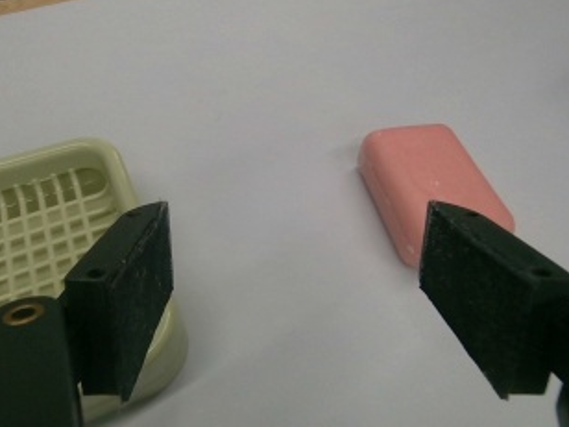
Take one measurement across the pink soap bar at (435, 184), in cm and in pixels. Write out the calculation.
True span ≈ 5.3 cm
Endpoints: (380, 210), (475, 166)
Span in pixels = √((475 − 380)² + (210 − 166)²) = 105 px
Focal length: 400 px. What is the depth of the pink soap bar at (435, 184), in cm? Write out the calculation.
Depth = focal length × true span / span in pixels = 400 × 5.3 / 105 = 20.2 cm
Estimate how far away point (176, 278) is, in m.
0.191
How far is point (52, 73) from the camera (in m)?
0.280
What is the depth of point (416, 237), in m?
0.183
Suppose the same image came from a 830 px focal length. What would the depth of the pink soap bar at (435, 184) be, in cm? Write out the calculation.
Depth = focal length × true span / span in pixels = 830 × 5.3 / 105 = 41.9 cm
